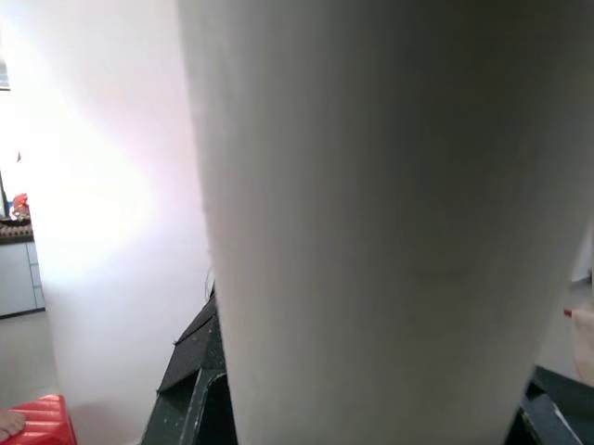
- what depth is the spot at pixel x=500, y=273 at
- ~6.5 centimeters
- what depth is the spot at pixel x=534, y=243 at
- ~6.4 centimeters
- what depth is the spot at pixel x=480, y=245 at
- ~6.2 centimeters
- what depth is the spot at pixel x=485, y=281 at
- ~6.5 centimeters
